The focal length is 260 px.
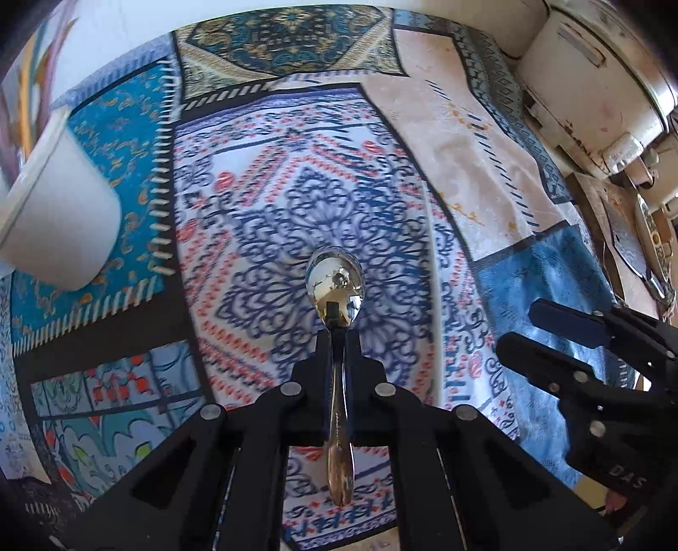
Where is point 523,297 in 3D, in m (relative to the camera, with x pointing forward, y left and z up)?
(0.158, -0.137, -0.018)

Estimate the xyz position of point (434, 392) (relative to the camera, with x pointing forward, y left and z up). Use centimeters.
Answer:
(12.6, -5.3, -6.6)

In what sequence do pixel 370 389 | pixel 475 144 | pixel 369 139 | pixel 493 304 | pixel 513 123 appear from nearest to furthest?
pixel 370 389 → pixel 493 304 → pixel 369 139 → pixel 475 144 → pixel 513 123

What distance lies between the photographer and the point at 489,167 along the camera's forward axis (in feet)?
0.64

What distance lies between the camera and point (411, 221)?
0.16m

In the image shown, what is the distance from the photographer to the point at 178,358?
11.5cm

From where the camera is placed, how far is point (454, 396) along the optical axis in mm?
129

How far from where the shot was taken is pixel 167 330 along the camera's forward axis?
11.8cm

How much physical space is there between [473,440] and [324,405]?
0.150ft

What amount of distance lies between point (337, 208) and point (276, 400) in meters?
0.12

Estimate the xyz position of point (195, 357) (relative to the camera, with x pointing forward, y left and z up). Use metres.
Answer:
(0.117, 0.076, -0.044)

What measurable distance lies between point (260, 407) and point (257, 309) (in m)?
0.07

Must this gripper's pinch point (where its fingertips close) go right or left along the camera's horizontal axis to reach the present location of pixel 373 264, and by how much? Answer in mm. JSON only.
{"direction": "right", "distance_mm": 20}

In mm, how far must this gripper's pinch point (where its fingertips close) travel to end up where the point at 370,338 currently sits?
17

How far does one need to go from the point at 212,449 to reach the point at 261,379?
0.07 metres

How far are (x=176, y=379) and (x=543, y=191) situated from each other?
0.34 m

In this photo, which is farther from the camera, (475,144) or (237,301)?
(475,144)

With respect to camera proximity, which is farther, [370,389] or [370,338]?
[370,338]

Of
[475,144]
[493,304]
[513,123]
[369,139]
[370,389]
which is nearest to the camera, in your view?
[370,389]

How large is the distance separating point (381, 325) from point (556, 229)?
0.20 m

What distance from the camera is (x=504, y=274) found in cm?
16.1

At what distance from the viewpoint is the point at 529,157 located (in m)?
0.21

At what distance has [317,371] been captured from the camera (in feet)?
0.29

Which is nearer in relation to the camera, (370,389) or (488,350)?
(370,389)

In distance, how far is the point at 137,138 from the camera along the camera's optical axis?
0.500 feet

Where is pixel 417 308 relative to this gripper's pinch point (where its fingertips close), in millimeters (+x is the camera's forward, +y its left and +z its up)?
(10, -44, 15)

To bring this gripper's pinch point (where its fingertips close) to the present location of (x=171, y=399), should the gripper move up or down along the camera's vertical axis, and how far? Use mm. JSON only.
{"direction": "down", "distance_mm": 34}
